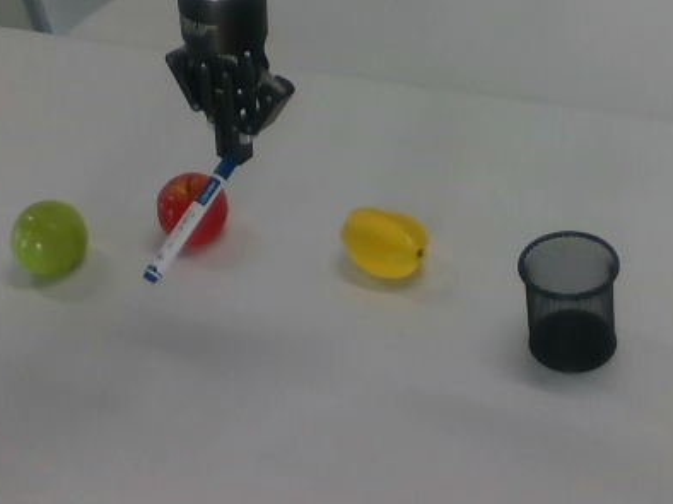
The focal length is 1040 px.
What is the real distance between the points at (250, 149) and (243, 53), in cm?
10.9
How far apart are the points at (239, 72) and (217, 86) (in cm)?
3.7
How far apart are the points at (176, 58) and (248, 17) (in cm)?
11.0
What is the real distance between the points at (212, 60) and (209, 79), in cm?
1.8
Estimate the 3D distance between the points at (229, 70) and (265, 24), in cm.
5.1
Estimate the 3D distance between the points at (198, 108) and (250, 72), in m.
0.088
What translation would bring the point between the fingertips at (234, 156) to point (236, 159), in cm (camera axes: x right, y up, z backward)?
0.4, -0.3, 1.6
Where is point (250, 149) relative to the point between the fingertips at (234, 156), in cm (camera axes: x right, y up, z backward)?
1.6, 0.7, 1.5
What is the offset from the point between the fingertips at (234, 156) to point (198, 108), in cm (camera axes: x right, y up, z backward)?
-3.0, 4.4, 2.1
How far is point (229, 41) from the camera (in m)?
0.868
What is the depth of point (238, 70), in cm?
89.9
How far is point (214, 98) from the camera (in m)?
0.934
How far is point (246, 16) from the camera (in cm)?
86.5
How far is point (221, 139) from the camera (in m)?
0.961
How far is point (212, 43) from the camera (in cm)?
86.8
